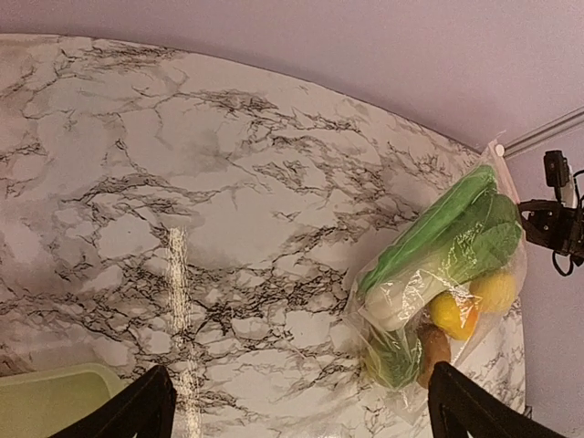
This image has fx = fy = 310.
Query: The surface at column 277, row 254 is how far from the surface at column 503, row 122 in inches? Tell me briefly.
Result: Somewhere around 24.9 inches.
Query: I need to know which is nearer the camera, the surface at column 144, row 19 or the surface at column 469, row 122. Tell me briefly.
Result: The surface at column 144, row 19.
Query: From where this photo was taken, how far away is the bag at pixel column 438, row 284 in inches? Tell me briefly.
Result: Roughly 11.0 inches.
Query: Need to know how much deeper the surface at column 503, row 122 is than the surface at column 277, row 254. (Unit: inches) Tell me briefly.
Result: The gap is 10.4 inches.
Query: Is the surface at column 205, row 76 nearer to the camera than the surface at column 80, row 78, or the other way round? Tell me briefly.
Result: The surface at column 80, row 78 is nearer.
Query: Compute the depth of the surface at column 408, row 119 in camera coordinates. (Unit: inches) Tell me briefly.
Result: Estimated at 21.4 inches.
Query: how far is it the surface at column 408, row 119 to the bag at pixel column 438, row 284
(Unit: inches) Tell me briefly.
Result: Straight line: 14.9 inches.
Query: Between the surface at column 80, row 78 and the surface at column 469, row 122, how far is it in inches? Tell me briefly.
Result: It's about 28.1 inches.
